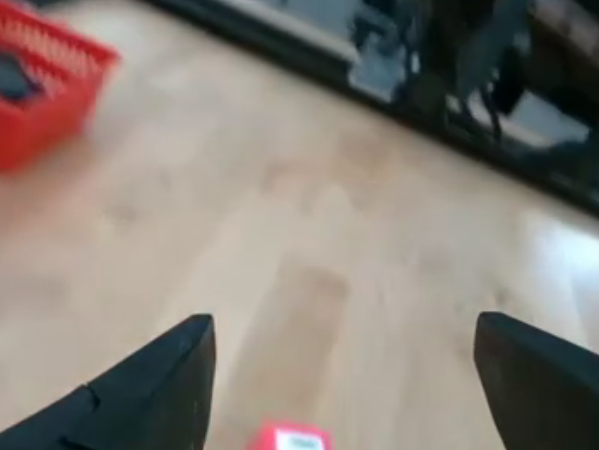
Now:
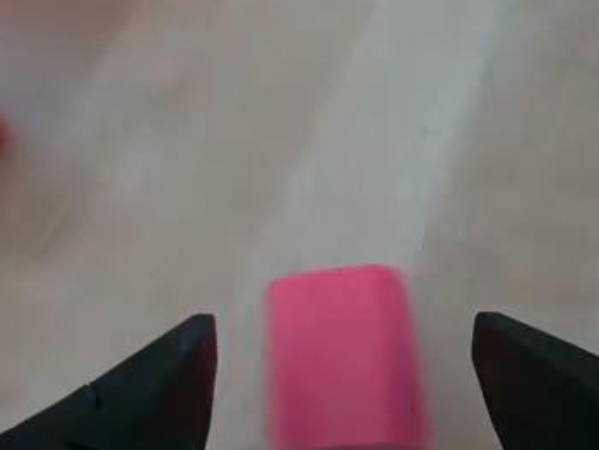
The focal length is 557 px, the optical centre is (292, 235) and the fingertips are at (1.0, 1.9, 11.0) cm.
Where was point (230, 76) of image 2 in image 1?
[93, 285]
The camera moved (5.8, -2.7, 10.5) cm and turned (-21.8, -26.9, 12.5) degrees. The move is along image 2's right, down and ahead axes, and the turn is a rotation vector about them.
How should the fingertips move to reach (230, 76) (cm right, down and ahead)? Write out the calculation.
Match in image 1: (93, 285)
Lens distortion: small
Without the rotation = (93, 285) rotated by (21.8, 26.9, -12.5) degrees = (353, 82)
Shift in x = 353 - 230 = 123 px
Pixels from centre = 353 - 292 = 61 px
Depth = (focal length * move right - pixels from centre * move ahead) / shift = (557 * 5.8 - 61 * 10.5) / 123 = (3230.6 - 640.5) / 123 = 2590.1 / 123 = 21.1 cm
Right of the camera = (x - centre x) * depth / focal length = (230 - 292) * 21.1 / 557 = -2.3 cm
Down from the camera = (y - centre y) * depth / focal length = (76 - 235) * 21.1 / 557 = -6.0 cm
Offset = (right, down, depth) - fingertips = (-2.3, -6.0, 21.1) - (1.0, 1.9, 11.0) = (-3.3, -7.9, 10.1) cm
Between the fingers? no
